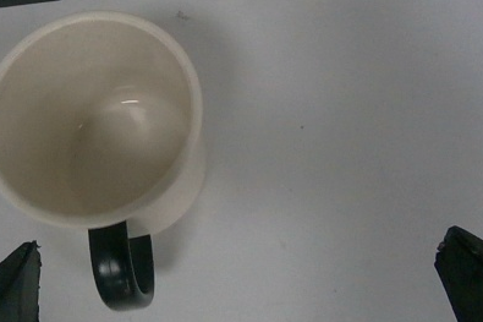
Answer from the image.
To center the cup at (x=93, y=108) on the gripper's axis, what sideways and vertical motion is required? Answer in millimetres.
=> Shift 60 millimetres to the left and 62 millimetres down.
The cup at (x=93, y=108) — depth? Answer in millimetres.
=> It's roughly 292 millimetres from the lens.
